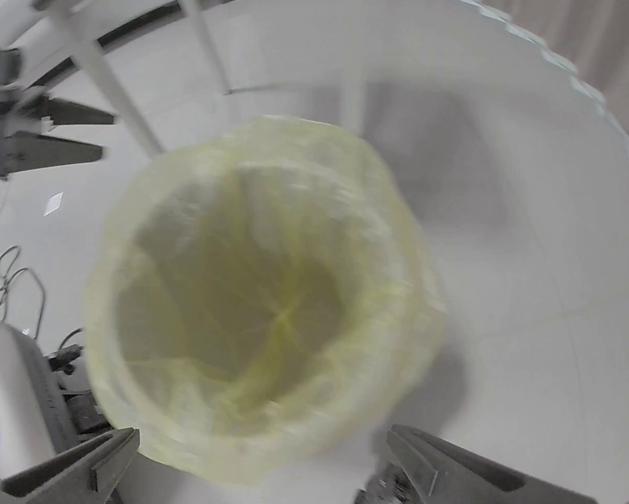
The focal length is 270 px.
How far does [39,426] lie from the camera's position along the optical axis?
0.145 m

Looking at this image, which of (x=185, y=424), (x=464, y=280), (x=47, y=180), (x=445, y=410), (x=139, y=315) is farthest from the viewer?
(x=47, y=180)

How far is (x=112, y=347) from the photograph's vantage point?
0.497 feet

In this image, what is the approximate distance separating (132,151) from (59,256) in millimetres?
350

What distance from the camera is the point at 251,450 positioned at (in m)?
0.126

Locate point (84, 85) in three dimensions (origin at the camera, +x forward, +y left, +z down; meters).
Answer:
(0.987, 1.120, -0.935)

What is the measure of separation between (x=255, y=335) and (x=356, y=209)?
24.6 cm

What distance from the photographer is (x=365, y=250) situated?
7.52 inches

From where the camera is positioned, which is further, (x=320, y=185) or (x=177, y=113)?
(x=177, y=113)

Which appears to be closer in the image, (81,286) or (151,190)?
(151,190)

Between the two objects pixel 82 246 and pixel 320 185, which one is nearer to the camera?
pixel 320 185

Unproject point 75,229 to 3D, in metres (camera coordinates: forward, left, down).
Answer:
(0.525, 0.598, -0.082)

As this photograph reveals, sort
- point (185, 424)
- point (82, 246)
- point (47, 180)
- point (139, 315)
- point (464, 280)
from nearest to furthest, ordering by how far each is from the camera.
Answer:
point (185, 424) < point (139, 315) < point (464, 280) < point (82, 246) < point (47, 180)

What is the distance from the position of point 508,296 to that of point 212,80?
0.931 meters

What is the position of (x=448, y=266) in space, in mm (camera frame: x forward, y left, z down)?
(426, -218, 18)

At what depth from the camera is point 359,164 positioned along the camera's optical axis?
7.50 inches

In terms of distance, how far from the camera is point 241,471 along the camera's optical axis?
0.122 metres

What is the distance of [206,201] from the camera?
0.215 m

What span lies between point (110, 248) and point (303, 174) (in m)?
0.171

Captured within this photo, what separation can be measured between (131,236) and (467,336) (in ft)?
1.468

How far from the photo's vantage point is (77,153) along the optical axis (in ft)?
0.482

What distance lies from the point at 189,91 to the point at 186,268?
2.529 ft

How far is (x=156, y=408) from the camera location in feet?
0.447
